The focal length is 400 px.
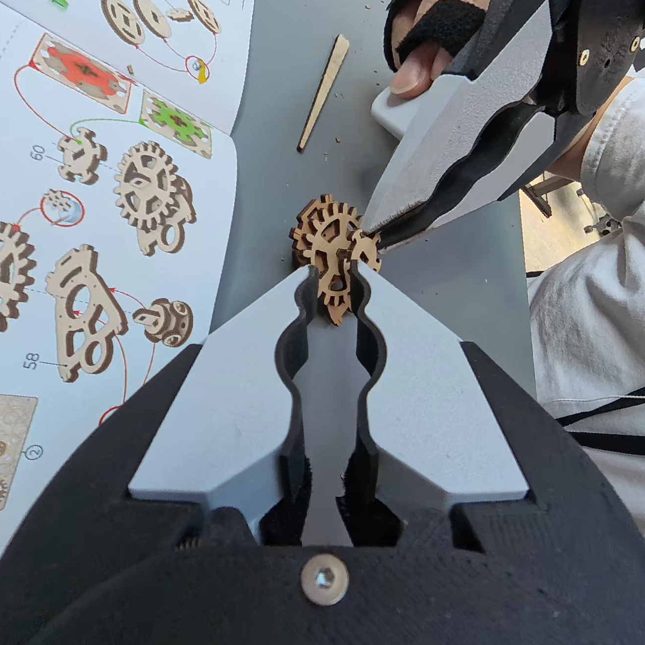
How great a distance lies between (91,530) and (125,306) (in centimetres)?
7.1

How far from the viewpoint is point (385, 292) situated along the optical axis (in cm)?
11.3

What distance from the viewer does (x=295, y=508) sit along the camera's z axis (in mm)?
154

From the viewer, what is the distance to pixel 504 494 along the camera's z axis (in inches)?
2.52

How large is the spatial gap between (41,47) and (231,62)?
77 mm

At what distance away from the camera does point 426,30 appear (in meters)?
0.15

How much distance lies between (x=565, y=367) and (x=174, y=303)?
341mm

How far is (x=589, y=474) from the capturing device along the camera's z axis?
66 millimetres

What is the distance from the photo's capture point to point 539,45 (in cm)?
14.0

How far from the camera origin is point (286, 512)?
0.497 ft

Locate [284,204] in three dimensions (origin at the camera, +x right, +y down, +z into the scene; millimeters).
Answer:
(-17, -55, 181)

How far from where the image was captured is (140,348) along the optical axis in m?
0.12

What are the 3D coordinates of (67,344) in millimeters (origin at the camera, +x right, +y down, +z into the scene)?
(-68, 5, 109)

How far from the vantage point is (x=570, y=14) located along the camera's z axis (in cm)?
14.1

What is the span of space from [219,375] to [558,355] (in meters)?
0.35

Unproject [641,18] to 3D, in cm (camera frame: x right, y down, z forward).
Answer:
(14.0, -13.3, 16.2)

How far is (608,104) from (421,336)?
1.361 feet
